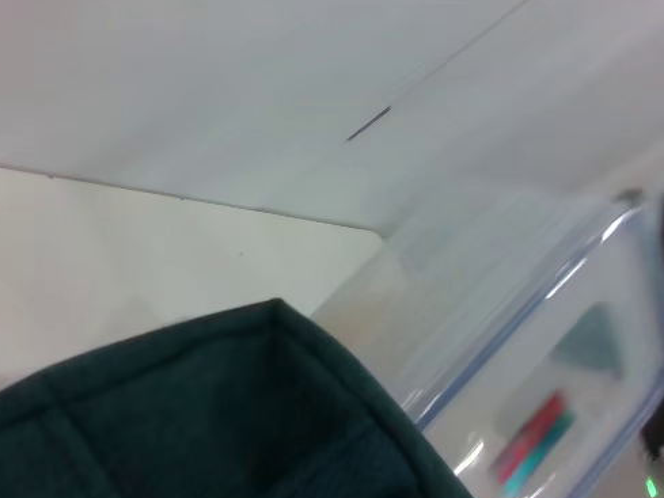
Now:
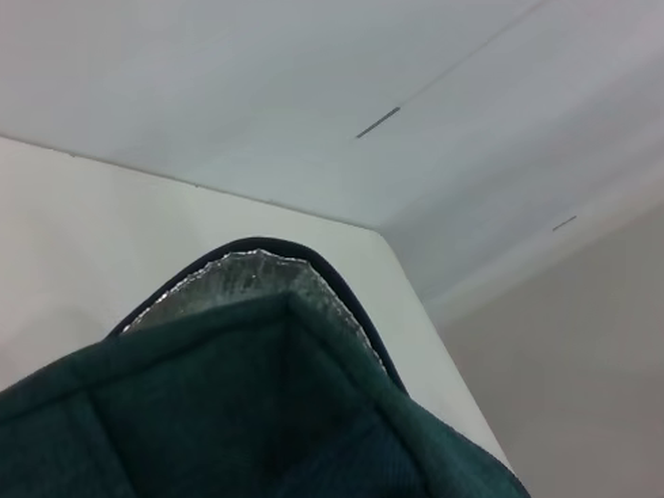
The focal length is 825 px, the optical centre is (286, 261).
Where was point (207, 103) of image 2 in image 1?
[185, 118]
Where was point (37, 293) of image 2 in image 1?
[10, 327]
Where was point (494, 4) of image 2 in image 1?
[480, 3]
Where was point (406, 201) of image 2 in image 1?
[402, 200]
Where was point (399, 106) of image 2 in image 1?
[388, 109]
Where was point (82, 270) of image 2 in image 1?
[59, 298]
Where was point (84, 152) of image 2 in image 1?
[61, 173]
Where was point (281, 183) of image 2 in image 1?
[270, 191]
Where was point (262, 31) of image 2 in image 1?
[238, 44]
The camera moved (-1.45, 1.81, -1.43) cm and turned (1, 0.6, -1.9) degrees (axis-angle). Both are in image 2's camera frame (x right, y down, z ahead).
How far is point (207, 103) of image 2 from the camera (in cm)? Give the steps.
Same point in image 1: (185, 118)
Lens distortion: small
Without the rotation = (185, 118) rotated by (-1, -0.6, 1.9) degrees = (181, 129)
Parallax in x = 181 - 207 = -26 px
Pixels from centre = 181 - 286 = -105 px
Depth = (focal length * move right - pixels from centre * move ahead) / parallax = (825 * (-1.45) - (-105) * (-1.43)) / (-26) = (-1196.25 - 150.15) / (-26) = -1346.4 / (-26) = 51.8 cm
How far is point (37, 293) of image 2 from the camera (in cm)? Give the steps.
Same point in image 1: (10, 327)
Lens distortion: small
Without the rotation = (10, 327) rotated by (-1, -0.6, 1.9) degrees = (-2, 332)
Parallax in x = -2 - 37 = -39 px
Pixels from centre = -2 - 286 = -288 px
Depth = (focal length * move right - pixels from centre * move ahead) / parallax = (825 * (-1.45) - (-288) * (-1.43)) / (-39) = (-1196.25 - 411.84) / (-39) = -1608.09 / (-39) = 41.2 cm
